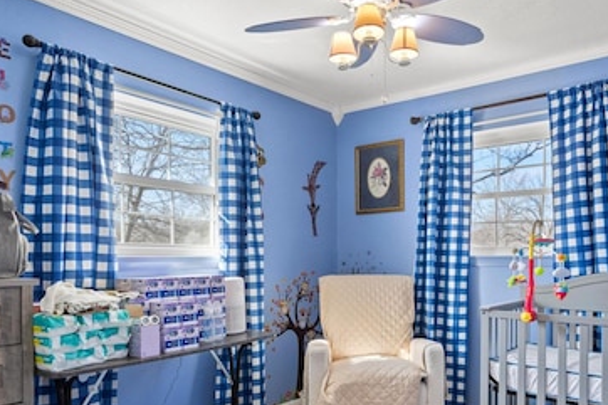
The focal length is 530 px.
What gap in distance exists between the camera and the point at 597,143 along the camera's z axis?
2.91 meters

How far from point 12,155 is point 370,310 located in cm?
210

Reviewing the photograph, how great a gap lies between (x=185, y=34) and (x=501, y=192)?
2210 mm

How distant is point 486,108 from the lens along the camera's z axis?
3.54 m

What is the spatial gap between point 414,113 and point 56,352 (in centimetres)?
285

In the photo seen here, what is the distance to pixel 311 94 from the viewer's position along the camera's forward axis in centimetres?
409

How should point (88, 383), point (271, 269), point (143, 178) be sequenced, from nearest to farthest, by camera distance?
point (88, 383), point (143, 178), point (271, 269)

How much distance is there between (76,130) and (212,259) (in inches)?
43.1

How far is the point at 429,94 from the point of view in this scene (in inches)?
152

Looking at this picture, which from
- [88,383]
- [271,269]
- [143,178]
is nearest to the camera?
[88,383]

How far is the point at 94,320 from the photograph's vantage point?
2219 mm

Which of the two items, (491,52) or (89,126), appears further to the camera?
(491,52)

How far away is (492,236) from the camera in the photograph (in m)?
3.55

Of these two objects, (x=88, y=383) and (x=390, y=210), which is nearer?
(x=88, y=383)

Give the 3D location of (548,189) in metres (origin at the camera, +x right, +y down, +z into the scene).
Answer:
(1.58, -0.09, 3.29)

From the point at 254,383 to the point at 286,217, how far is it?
1.21 metres

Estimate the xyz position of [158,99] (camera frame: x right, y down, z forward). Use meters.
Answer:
(-0.79, -0.56, 3.11)

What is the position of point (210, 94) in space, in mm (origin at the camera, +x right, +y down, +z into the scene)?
(-557, -647, 3402)

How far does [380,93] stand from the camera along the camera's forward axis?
403 centimetres

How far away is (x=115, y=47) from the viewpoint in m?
2.94

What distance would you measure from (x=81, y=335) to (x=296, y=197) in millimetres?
2065

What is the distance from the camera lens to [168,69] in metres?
3.18
